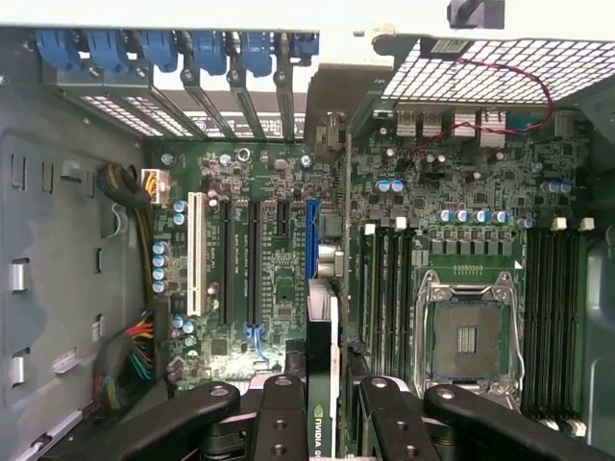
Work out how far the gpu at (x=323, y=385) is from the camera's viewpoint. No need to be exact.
13 cm.
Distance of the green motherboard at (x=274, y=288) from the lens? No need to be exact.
27 cm.
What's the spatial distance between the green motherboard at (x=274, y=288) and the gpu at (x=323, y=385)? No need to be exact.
15 cm.
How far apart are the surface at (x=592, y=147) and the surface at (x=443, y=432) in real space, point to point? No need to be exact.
28 cm.
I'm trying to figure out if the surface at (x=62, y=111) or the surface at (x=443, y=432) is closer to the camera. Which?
The surface at (x=443, y=432).
